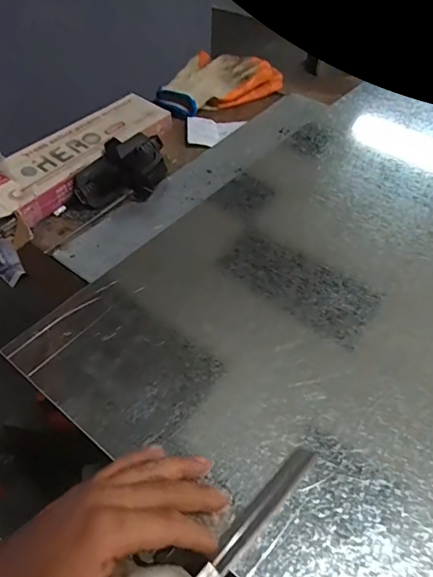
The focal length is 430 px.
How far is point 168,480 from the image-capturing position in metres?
0.308

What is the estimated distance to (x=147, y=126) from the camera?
0.655 metres

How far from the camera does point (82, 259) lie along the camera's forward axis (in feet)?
1.694

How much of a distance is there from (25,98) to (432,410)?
1.826 m

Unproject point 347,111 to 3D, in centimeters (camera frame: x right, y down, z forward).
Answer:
(23.0, -31.2, 76.0)

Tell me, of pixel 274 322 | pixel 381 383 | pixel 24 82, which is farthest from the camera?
pixel 24 82

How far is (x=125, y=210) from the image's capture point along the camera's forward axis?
57.8 centimetres

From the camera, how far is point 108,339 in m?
0.439

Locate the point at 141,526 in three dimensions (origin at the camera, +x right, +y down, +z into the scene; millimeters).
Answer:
(-46, 147, 265)

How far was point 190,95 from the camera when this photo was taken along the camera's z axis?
71.8 centimetres

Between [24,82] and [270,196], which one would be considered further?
[24,82]

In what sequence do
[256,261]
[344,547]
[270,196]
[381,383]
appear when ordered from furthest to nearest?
[270,196]
[256,261]
[381,383]
[344,547]

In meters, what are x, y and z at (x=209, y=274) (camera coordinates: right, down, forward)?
(-0.008, -0.016, 0.491)

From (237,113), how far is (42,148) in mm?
340

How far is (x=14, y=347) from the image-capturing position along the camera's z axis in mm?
427

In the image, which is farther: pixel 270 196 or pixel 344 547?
pixel 270 196

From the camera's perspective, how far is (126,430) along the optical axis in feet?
1.233

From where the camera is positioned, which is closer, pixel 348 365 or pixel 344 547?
pixel 344 547

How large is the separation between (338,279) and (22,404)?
2.466ft

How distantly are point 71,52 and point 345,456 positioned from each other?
6.333ft

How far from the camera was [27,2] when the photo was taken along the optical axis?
156.2 cm

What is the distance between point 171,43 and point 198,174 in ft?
5.809

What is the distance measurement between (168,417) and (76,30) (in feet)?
6.175
